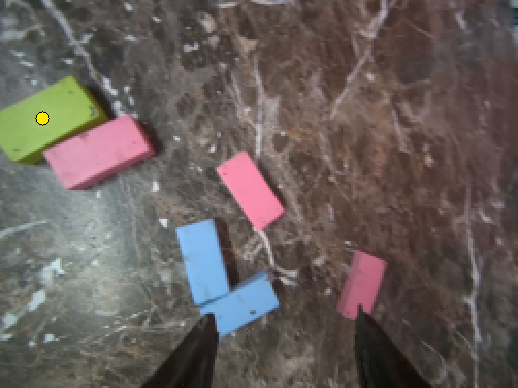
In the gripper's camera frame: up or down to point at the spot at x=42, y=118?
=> up
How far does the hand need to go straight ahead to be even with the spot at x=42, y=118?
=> 9.1 cm
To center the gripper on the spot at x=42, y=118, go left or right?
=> left
